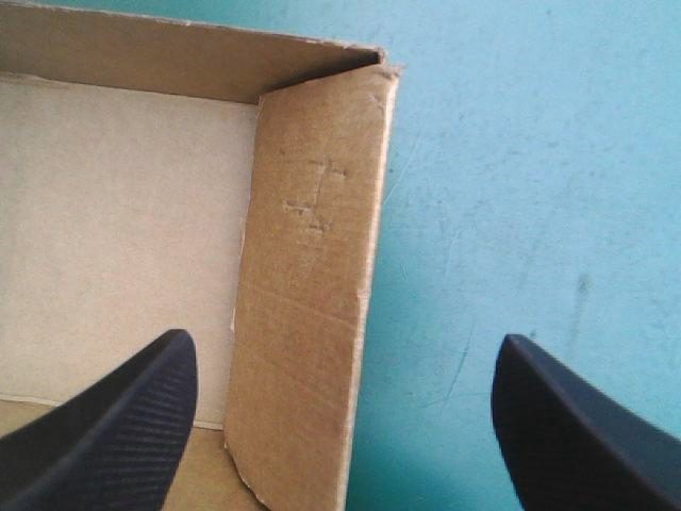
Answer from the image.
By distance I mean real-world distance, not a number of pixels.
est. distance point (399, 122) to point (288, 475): 18.0 centimeters
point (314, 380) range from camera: 20.0 centimeters
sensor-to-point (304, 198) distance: 21.5 centimeters
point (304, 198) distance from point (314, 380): 7.2 centimeters
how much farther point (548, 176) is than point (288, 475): 7.5 centimeters
